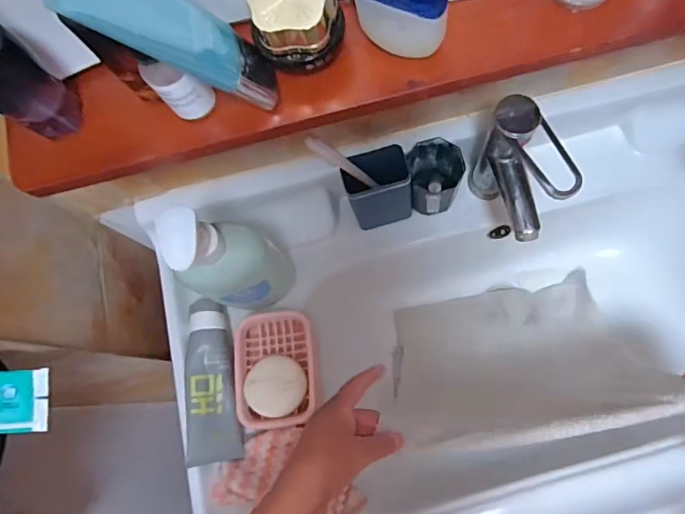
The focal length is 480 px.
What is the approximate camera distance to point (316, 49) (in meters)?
0.305

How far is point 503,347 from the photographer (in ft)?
2.109

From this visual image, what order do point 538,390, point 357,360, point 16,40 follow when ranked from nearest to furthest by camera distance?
point 16,40 < point 538,390 < point 357,360

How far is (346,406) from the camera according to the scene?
419 millimetres

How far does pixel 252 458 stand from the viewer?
52.2 cm

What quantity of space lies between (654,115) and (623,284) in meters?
0.216

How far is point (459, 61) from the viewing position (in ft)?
1.099

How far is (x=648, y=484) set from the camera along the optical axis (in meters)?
0.459

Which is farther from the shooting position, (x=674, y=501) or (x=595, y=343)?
(x=595, y=343)

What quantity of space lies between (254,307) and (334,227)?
0.134 m

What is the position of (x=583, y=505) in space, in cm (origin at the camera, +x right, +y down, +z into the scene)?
(25.7, 26.5, 47.7)

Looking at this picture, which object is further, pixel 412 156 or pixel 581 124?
pixel 581 124

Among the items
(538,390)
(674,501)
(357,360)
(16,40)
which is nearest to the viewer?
(16,40)

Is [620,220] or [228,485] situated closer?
[228,485]

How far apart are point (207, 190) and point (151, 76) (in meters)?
0.289

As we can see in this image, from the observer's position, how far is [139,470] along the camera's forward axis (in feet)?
2.725

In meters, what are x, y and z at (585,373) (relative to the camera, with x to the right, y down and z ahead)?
(0.291, 0.139, 0.536)

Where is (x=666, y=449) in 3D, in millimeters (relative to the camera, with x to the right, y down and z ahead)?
(344, 205, 464)

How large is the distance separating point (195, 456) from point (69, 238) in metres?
0.260

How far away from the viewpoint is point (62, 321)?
50.4 centimetres

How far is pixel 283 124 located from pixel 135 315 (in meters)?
0.362

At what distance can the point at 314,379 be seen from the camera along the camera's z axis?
0.531 m

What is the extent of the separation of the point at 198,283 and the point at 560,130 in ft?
1.545
